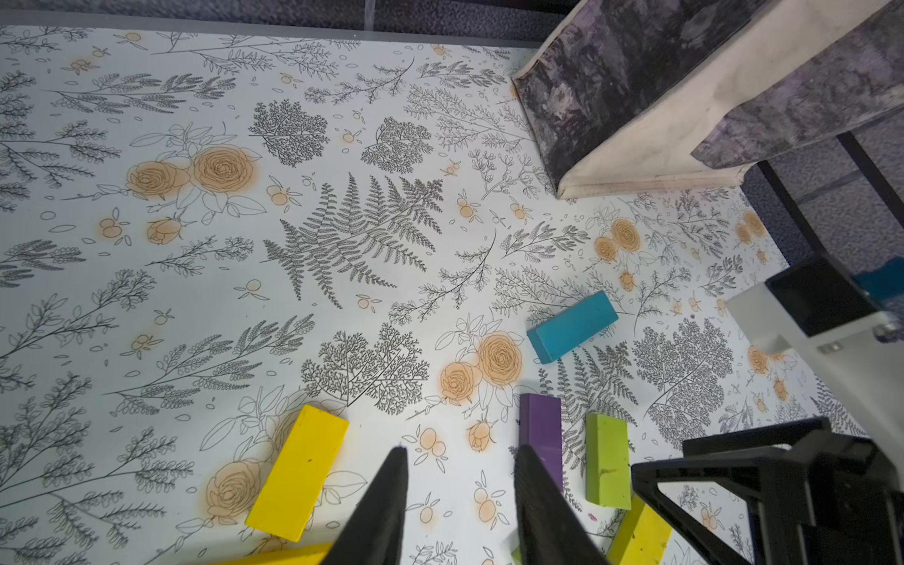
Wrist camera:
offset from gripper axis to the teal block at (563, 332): right by 92 mm, then down by 72 mm
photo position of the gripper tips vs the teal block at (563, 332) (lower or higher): lower
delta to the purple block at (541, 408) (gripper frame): right by 65 mm, then down by 103 mm, then forward by 112 mm
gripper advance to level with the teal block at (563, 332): 161 mm
